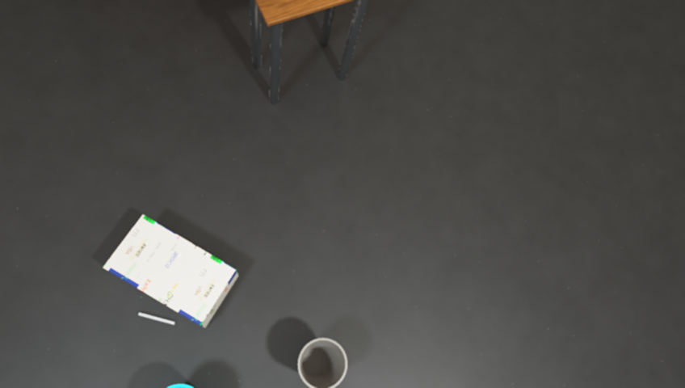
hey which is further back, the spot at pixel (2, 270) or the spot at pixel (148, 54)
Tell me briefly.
The spot at pixel (148, 54), by depth.
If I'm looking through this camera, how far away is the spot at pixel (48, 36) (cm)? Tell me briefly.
93.6 centimetres from the camera.
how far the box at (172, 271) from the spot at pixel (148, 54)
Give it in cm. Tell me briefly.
44.6 centimetres
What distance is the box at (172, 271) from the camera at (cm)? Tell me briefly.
About 77.3 centimetres.
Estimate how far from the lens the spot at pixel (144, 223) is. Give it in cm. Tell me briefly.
It's about 78.9 centimetres away.
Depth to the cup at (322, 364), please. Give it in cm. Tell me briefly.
Approximately 82.6 centimetres.
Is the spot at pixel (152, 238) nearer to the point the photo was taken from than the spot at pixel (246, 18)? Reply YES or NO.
YES.
